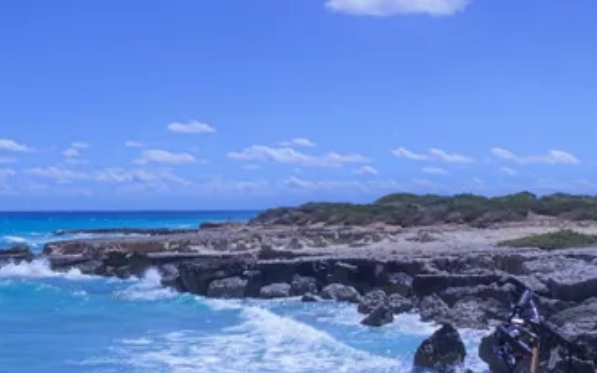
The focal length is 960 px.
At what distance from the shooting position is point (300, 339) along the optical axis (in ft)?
72.1

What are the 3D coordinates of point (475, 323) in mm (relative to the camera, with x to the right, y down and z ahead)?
(4196, 3335, 24190)

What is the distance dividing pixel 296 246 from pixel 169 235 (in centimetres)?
2586

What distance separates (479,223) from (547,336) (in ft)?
171

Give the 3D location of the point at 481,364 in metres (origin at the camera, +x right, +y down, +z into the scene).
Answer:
(3.24, 3.24, 18.11)

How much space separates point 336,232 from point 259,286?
20.8 meters

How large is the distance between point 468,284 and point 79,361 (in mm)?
12886

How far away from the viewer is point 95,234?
3065 inches

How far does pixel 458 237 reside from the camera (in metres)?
45.7

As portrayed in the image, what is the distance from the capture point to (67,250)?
159ft

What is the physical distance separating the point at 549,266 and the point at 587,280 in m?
5.53

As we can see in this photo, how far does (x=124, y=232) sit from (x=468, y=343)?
2302 inches

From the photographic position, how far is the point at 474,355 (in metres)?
19.3

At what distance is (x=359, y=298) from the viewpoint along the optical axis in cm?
2988

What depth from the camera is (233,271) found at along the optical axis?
1356 inches

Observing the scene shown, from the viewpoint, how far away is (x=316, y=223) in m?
65.7

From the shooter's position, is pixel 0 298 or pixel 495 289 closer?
pixel 495 289

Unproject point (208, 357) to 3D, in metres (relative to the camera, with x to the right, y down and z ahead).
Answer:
(-1.83, 3.51, 19.60)

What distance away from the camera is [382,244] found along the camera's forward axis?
1700 inches
